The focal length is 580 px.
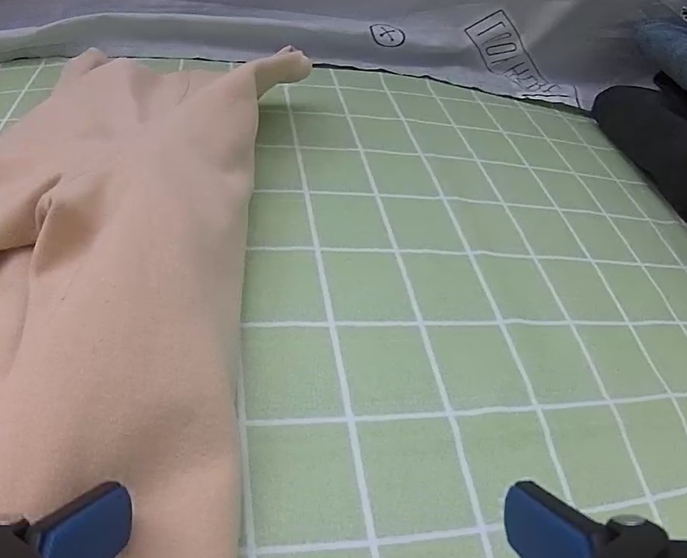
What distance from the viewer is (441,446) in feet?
0.71

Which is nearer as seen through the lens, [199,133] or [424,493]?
[424,493]

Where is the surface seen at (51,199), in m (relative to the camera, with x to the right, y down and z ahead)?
(-0.129, -0.038, 0.237)

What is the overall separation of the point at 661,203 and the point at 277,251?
0.30 meters

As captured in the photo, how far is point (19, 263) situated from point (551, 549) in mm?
240

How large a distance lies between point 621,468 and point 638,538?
16.4cm

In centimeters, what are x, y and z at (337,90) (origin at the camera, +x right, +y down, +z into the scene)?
(-0.4, -14.7, 44.0)

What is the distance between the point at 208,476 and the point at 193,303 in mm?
67

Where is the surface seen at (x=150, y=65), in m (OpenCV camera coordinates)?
(-0.157, -0.180, 0.443)

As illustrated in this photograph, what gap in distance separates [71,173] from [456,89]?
1.102 feet

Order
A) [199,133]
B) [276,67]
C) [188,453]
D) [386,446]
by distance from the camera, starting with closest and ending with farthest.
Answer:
[188,453]
[386,446]
[199,133]
[276,67]

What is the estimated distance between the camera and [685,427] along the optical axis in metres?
0.24

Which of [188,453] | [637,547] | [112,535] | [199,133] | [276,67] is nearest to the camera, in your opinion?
[637,547]

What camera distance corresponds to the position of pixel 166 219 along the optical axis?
0.766 ft

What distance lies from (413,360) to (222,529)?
11.1 cm

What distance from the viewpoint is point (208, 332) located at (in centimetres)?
21.5

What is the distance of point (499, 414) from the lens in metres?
0.23

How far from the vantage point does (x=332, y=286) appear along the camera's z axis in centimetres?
27.4

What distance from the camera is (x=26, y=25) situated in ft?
1.39

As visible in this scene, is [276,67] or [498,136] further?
[498,136]

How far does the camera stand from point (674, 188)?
37.2 centimetres

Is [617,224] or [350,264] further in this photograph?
[617,224]

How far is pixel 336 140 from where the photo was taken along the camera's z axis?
38.0 centimetres
